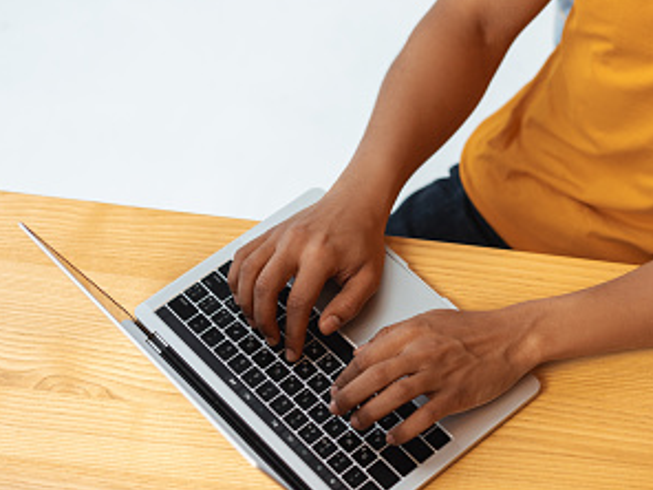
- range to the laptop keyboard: 4.7 ft
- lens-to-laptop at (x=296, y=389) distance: 4.7 ft
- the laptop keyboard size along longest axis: 0.8 ft
